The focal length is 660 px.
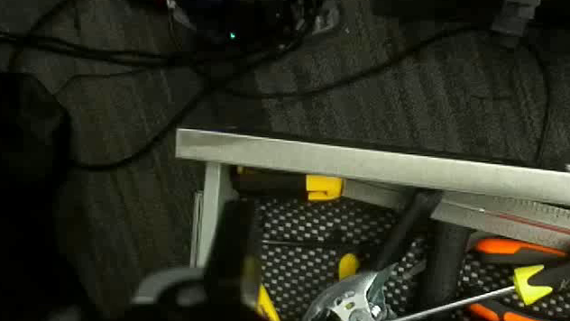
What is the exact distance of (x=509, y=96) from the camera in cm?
112.8

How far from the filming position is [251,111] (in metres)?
1.258

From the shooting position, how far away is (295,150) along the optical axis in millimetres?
394

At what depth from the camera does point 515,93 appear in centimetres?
112.5

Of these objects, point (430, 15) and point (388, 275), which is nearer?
point (388, 275)

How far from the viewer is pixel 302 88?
1.228 metres

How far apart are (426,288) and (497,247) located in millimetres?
51

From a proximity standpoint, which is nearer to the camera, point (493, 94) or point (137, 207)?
point (493, 94)

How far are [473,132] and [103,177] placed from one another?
0.725 metres

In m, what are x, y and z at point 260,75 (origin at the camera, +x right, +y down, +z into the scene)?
(-0.044, -0.157, 1.248)

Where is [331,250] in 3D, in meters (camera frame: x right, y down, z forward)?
(0.031, 0.060, 0.437)

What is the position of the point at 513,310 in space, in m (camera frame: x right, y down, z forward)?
(0.142, 0.093, 0.396)

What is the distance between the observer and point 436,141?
1.168 m

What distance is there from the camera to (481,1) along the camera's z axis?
1.076 metres

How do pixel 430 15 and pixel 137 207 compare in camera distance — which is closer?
pixel 430 15

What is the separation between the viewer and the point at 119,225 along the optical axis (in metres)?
1.352

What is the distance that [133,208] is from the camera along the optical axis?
4.397 ft

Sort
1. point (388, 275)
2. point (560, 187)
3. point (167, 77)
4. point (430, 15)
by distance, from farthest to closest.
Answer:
point (167, 77) → point (430, 15) → point (388, 275) → point (560, 187)

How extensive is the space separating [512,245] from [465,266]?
0.033 m

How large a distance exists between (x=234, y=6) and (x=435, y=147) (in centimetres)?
43.5

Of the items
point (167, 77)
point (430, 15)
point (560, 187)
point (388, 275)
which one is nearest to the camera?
point (560, 187)

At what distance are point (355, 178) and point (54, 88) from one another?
3.624ft

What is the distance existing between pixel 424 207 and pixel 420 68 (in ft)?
2.692
